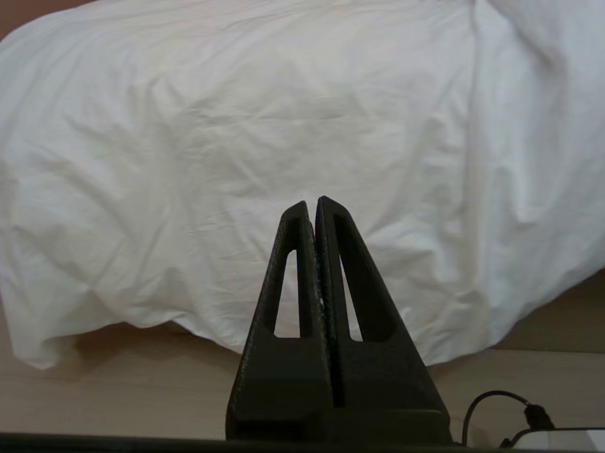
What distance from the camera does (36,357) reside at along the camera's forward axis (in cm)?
64.1

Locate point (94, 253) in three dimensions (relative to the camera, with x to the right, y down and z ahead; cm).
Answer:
(-28.5, 3.7, 54.4)

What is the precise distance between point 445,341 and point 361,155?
0.881 ft

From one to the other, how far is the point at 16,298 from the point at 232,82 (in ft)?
1.47

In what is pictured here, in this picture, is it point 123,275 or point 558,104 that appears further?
point 123,275

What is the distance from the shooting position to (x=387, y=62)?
0.49 m

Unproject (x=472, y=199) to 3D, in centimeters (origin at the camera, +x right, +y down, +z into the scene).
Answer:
(18.8, -3.0, 46.6)

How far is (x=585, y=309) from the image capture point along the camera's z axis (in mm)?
718

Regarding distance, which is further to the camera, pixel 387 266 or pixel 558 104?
pixel 387 266

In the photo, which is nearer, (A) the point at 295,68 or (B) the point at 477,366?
(A) the point at 295,68

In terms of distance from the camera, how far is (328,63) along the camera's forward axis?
1.640ft

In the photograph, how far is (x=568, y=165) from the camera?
1.391 ft

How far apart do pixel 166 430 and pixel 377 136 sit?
64.3 centimetres

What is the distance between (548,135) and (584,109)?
0.04 meters

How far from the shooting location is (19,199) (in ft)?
1.69

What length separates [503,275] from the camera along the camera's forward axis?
46.7cm

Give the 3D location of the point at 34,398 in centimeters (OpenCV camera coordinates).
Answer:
(-55.3, 35.6, 80.2)

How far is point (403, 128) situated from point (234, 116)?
20.3cm

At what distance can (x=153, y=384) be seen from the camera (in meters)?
0.81

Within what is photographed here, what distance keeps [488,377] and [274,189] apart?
1.877ft

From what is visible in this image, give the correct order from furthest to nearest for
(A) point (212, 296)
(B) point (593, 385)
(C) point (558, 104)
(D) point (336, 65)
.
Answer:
(B) point (593, 385) > (A) point (212, 296) > (D) point (336, 65) > (C) point (558, 104)

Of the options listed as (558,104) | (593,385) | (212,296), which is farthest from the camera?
(593,385)

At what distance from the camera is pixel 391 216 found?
50.5 centimetres
